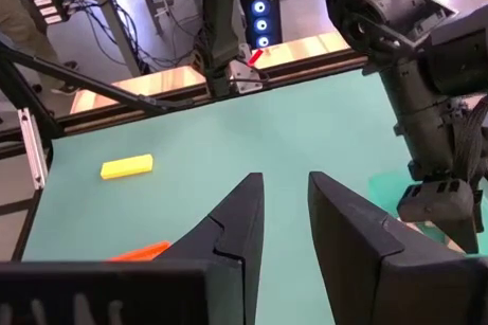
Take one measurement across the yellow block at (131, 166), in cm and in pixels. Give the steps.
Physical span ≈ 9.6 cm
Endpoints: (101, 172), (152, 162)
Apparent span = √((152 - 101)² + (172 - 162)²) = 52 px
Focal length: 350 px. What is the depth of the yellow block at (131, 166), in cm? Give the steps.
Depth = focal length · physical span / apparent span = 350 · 9.6 / 52 = 64.6 cm
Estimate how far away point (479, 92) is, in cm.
28.2
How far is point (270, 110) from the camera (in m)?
0.703
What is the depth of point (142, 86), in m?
0.843
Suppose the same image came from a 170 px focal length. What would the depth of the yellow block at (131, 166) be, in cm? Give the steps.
Depth = focal length · physical span / apparent span = 170 · 9.6 / 52 = 31.4 cm
